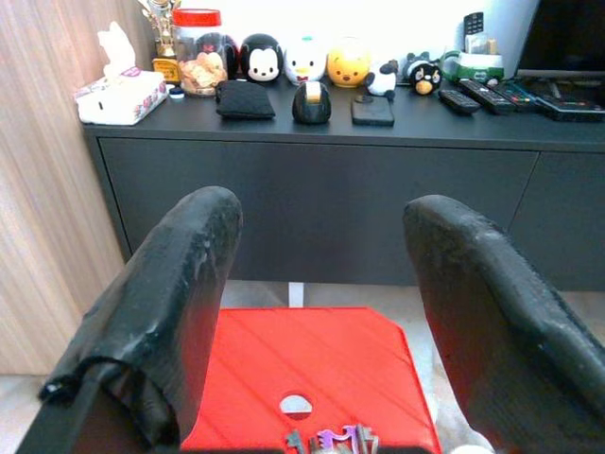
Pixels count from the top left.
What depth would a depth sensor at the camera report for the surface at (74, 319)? Roughly 27.3 inches from the viewpoint.
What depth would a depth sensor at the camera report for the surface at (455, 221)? Roughly 3.0 inches from the viewpoint.
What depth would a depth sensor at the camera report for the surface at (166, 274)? Roughly 2.4 inches from the viewpoint.
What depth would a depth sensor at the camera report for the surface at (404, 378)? Roughly 16.3 inches from the viewpoint.
